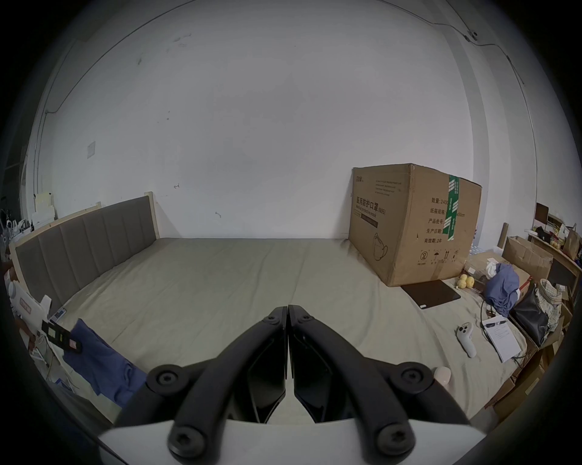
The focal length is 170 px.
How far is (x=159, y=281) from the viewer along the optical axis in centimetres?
60.1

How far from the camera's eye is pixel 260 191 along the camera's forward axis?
1098 millimetres

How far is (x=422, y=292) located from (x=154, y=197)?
1.797 metres

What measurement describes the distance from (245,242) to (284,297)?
23.27 inches

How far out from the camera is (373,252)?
79.1 centimetres

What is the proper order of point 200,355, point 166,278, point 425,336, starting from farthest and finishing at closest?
point 166,278, point 425,336, point 200,355

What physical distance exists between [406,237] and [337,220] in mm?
630

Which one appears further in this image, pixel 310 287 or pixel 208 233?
pixel 208 233

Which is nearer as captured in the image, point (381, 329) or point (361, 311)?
point (381, 329)

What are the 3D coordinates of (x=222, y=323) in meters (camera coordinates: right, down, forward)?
(-0.208, 0.274, 0.447)

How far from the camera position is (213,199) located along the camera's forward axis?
1105mm

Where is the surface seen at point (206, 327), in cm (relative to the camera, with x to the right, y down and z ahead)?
(-25.2, 28.1, 42.2)

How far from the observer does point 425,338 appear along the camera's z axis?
1.138 ft

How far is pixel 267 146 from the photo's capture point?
1.006 meters

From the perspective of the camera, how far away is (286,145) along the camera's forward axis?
100.5 centimetres

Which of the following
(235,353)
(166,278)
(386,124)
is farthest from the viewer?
(386,124)

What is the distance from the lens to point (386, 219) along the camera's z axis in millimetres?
673

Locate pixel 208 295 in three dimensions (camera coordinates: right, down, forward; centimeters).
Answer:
(-30.9, 23.1, 56.9)

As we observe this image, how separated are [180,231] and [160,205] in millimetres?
278

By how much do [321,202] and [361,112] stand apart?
70.5 cm

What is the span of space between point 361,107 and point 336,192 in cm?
64.8

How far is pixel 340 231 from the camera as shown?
1.196 m

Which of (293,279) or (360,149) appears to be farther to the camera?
(360,149)
